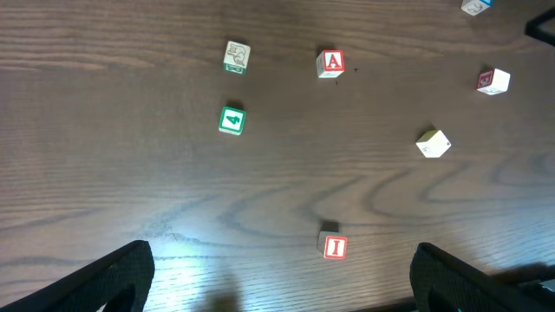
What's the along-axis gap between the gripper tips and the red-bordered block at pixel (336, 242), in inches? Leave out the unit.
8.8
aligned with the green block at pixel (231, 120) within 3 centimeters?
No
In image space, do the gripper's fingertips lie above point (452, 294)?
Yes
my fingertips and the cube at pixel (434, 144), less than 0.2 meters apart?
No
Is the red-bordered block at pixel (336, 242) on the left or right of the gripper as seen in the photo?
right
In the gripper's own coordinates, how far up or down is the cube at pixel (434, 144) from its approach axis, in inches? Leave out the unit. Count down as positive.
3.8
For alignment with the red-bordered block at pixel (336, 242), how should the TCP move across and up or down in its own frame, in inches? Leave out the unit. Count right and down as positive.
3.0, 8.0
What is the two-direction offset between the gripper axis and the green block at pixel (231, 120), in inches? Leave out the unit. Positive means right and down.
-2.4, 1.8
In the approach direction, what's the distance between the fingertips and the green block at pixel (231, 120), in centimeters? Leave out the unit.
27.6
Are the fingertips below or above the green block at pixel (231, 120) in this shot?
Below
